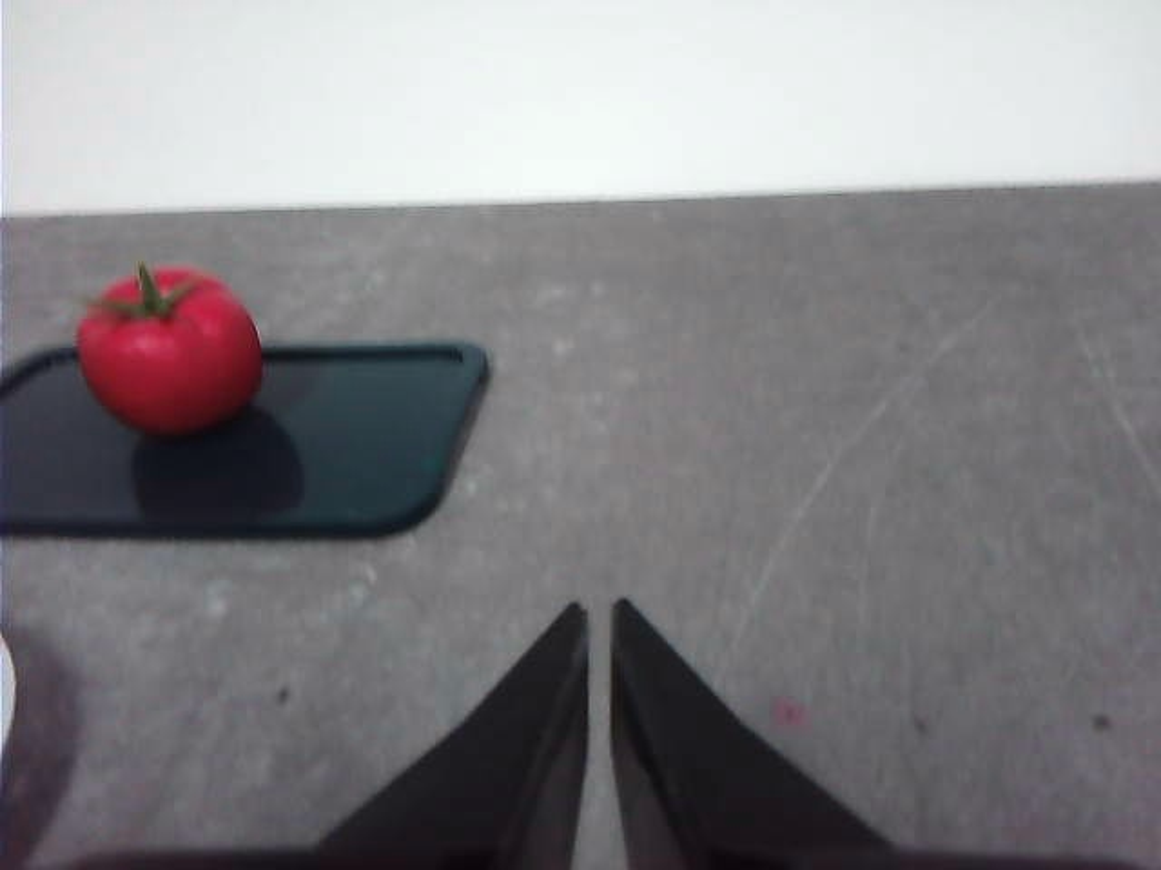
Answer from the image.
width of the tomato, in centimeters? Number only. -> 7.2
